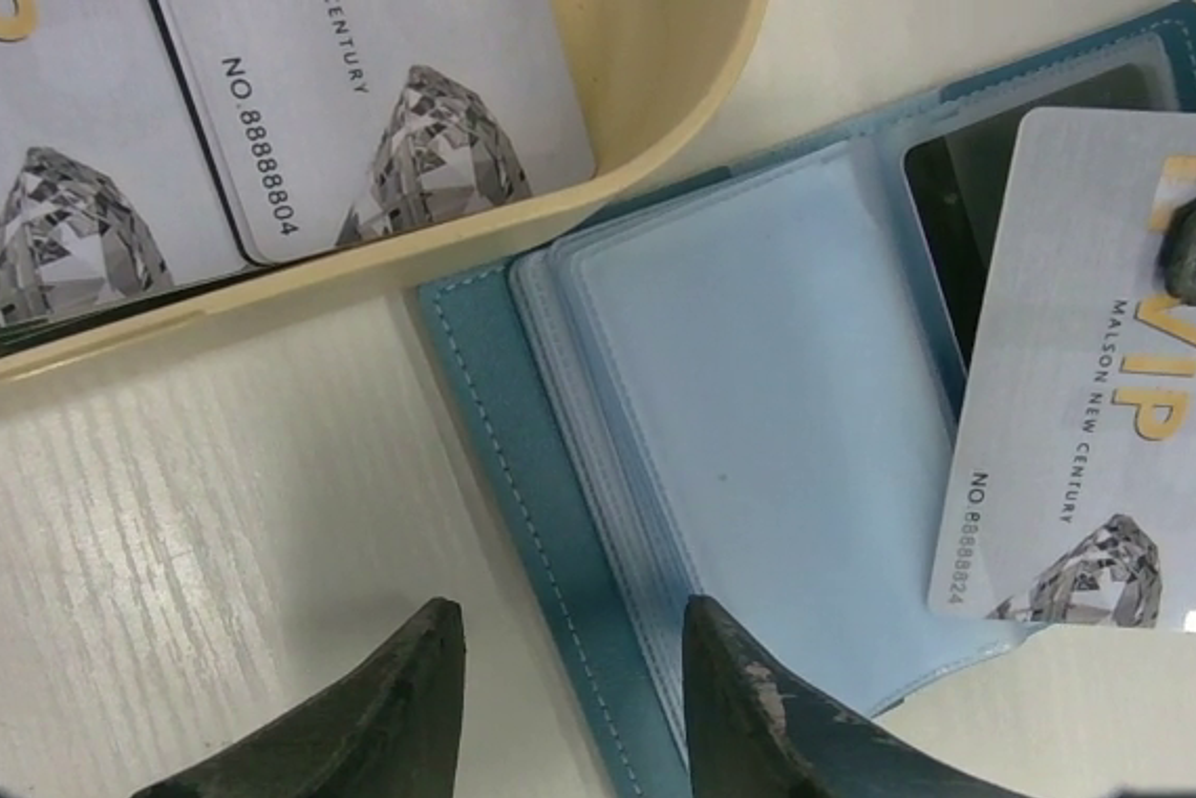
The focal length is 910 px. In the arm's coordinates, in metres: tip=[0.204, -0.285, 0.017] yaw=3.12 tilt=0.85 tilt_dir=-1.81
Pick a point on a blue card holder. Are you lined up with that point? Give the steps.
Blue card holder: pixel (615, 452)
Where the gripper would land if it went straight down: (568, 617)
Offset right in the picture ~ 0.007 m
Offset up in the picture ~ 0.027 m
Picture right, in the arm's axes = (cos(yaw), sin(yaw)) = (cos(3.12), sin(3.12)) = (-1.000, 0.022)
Picture up, in the arm's axes = (-sin(yaw), cos(yaw)) = (-0.022, -1.000)
Move = offset right * picture right + offset up * picture up = 0.007 * (-1.000, 0.022) + 0.027 * (-0.022, -1.000) = (-0.008, -0.027) m
Goal = tip + move = (0.204, -0.285) + (-0.008, -0.027) = (0.196, -0.312) m
Length of the move = sqrt((-0.008)**2 + (-0.027)**2) = 0.028 m
Lined up (within 0.02 m)? 0.028 >= 0.02, so no
